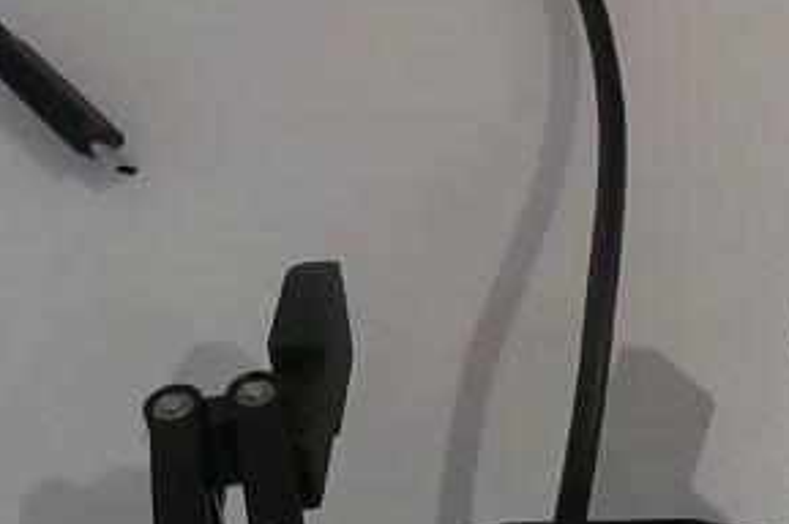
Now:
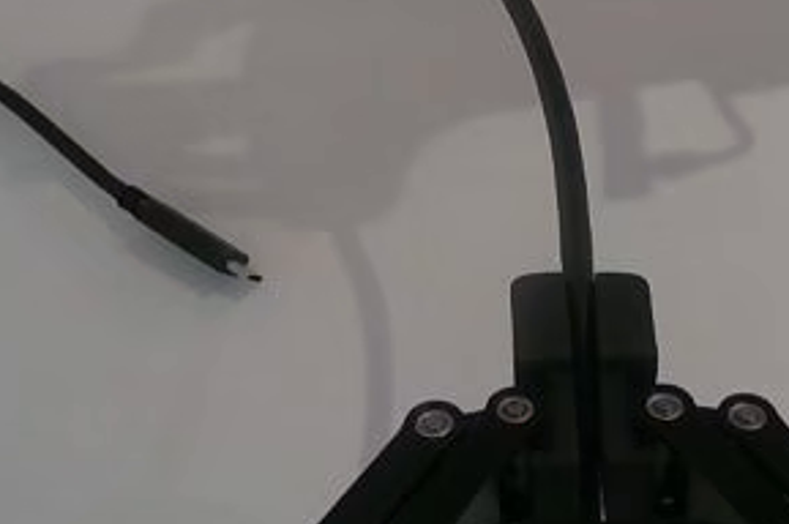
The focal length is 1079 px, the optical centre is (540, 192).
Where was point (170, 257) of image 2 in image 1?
[21, 115]
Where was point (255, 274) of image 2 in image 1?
[128, 164]
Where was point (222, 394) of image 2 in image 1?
[57, 317]
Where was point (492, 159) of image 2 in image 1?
[463, 64]
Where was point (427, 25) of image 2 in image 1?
out of view
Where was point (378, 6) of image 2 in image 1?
out of view
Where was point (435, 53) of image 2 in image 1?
out of view
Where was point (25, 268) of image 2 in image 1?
out of view
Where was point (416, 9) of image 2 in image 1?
out of view
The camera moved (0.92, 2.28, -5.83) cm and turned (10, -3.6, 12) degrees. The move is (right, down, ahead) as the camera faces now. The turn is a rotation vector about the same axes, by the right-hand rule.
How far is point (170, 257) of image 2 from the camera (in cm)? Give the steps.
Same point in image 1: (21, 115)
Lens distortion: small
Corrected for the turn = (21, 115) rotated by (-10, 3.6, -12) degrees = (112, 403)
Disparity in y = 403 - 257 = 146 px
Pixels from centre = 403 - 192 = 211 px
Depth = (focal length * move down - pixels from centre * move ahead) / disparity = (1079 * 2.28 - 211 * (-5.83)) / 146 = (2460.12 - (-1230.13)) / 146 = 3690.25 / 146 = 25.3 cm
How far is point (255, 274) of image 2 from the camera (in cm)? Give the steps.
Same point in image 1: (128, 164)
Lens distortion: small
Corrected for the turn = (128, 164) rotated by (-10, 3.6, -12) degrees = (220, 430)
Disparity in y = 430 - 274 = 156 px
Pixels from centre = 430 - 192 = 238 px
Depth = (focal length * move down - pixels from centre * move ahead) / disparity = (1079 * 2.28 - 238 * (-5.83)) / 156 = (2460.12 - (-1387.54)) / 156 = 3847.66 / 156 = 24.7 cm
